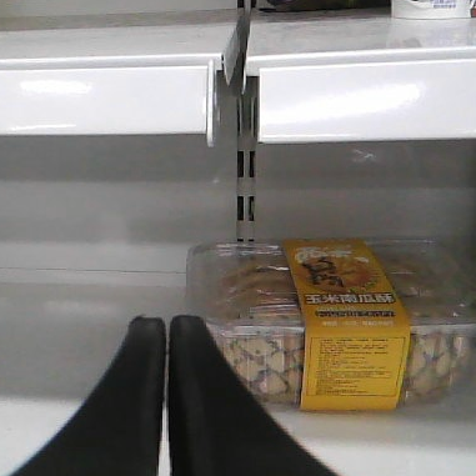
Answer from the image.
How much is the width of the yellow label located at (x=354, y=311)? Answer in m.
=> ~0.071 meters
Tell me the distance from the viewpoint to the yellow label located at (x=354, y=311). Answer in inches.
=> ~17.6 inches
